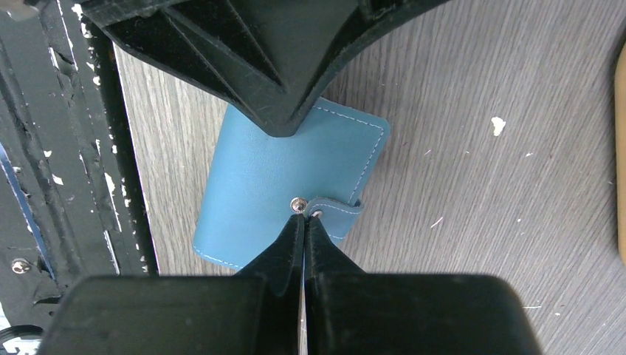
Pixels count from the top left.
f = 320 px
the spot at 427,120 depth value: 16.3 cm
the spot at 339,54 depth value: 7.5 cm
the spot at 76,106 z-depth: 15.8 cm
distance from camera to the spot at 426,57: 14.8 cm
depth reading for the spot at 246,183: 15.1 cm
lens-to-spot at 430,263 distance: 21.1 cm
